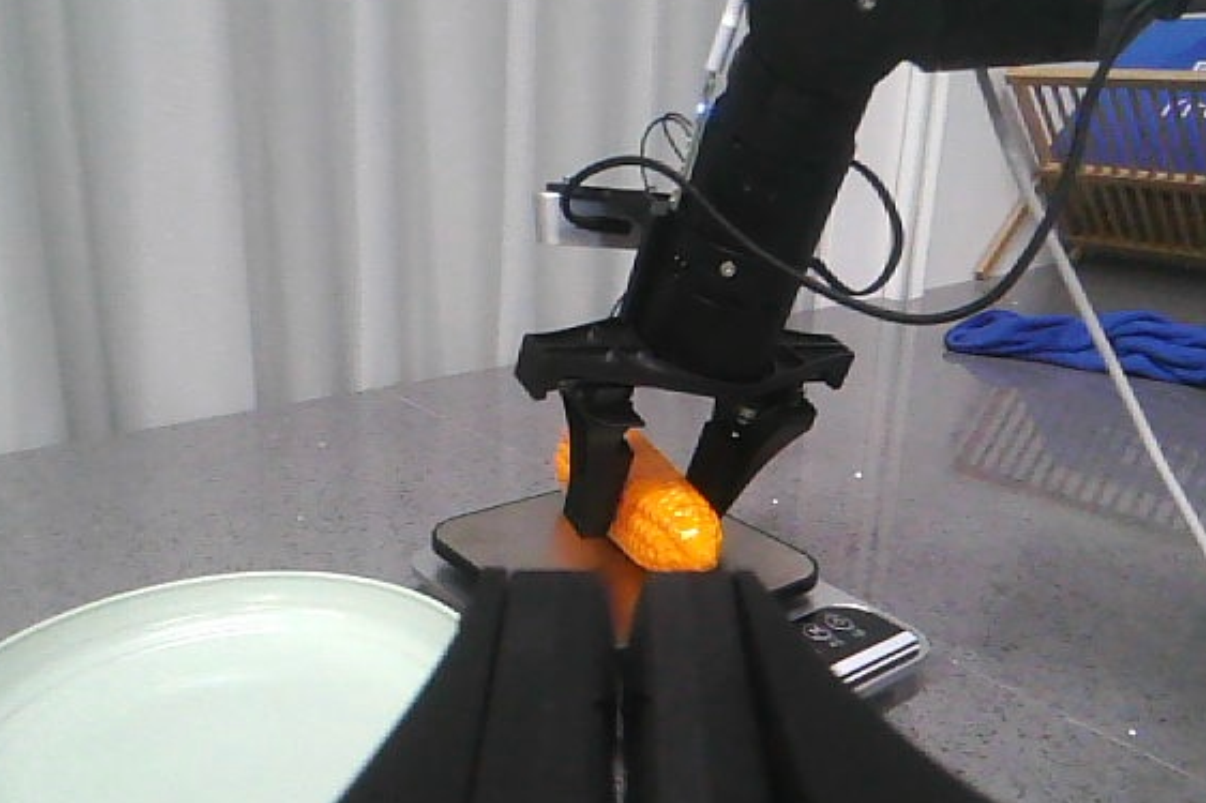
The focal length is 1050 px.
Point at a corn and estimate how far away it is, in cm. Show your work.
Position in the image: (660, 525)
Opposite edges: (621, 548), (688, 482)
Size in the image = sqrt((688 - 621)**2 + (548 - 482)**2) = 94 px
True size ~ 4.1 cm
Distance = focal length * true size / size in the image = 1050 * 4.1 / 94 = 45.8 cm
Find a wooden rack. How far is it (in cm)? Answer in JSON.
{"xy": [1168, 150], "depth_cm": 127.1}
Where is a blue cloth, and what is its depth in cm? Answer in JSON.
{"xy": [1138, 339], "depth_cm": 93.3}
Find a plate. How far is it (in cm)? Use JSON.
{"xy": [131, 756], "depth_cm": 37.1}
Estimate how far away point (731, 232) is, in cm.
38.3
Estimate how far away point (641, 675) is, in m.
0.099
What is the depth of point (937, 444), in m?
0.726
